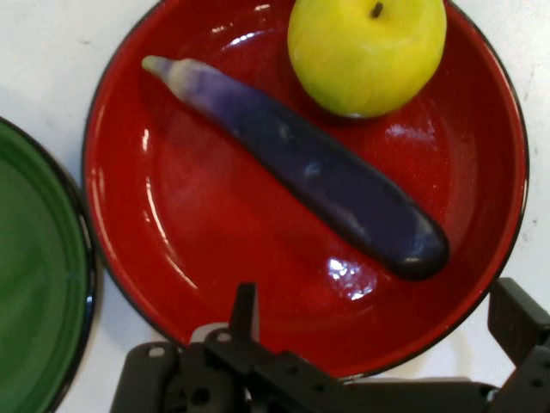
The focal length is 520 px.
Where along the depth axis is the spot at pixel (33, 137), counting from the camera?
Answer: That's 32.9 cm.
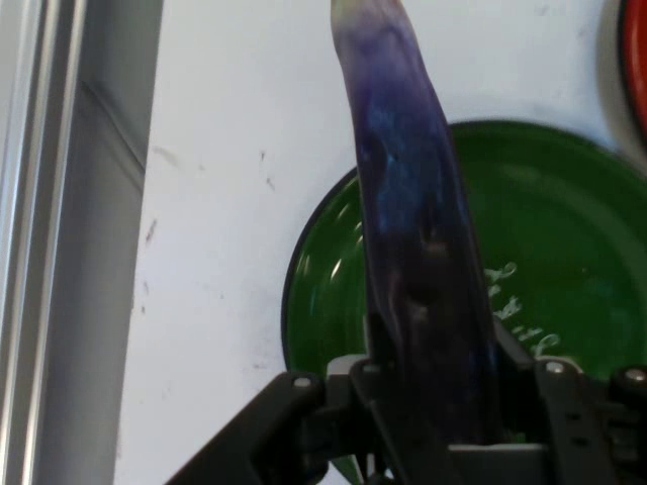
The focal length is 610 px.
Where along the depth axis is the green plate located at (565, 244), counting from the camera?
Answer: That's 33.5 cm.
